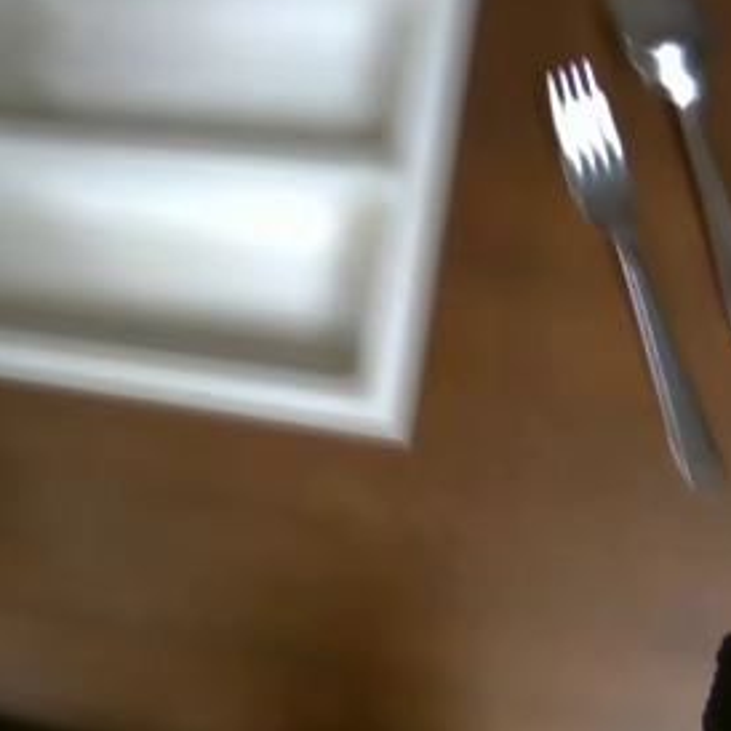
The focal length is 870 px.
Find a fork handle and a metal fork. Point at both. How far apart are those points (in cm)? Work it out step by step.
Fork handle: pixel (678, 401), depth ≈ 39.3 cm
Metal fork: pixel (596, 166), depth ≈ 40.6 cm
Offset across the image ≈ 11.5 cm
Depth offset = 40.6 - 39.3 = 1.3 cm
Total distance = √(offset across the image² + depth offset²) = √(11.5² + 1.3²) = 11.6 cm
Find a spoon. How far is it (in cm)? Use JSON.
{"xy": [654, 4], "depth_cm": 40.6}
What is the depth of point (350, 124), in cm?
42.7
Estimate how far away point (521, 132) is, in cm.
41.4
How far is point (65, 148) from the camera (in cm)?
45.5
